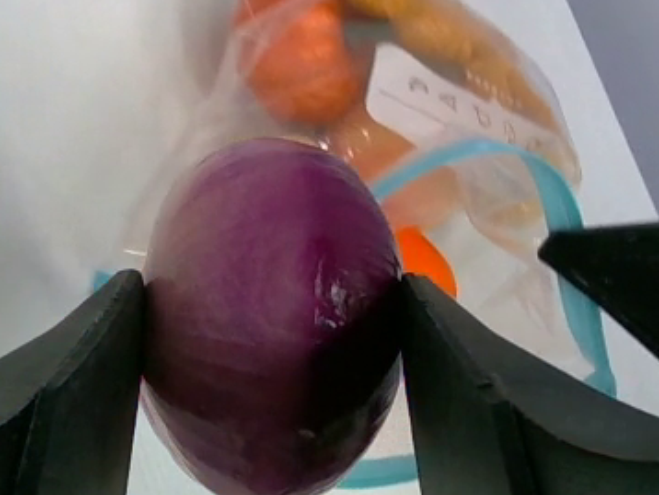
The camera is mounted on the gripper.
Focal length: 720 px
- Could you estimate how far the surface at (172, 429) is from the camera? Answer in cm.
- 14.0 cm
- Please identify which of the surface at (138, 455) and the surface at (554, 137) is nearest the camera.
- the surface at (138, 455)
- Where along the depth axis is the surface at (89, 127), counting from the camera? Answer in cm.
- 30.5 cm
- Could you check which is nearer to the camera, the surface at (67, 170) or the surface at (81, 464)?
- the surface at (81, 464)
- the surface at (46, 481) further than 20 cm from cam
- no
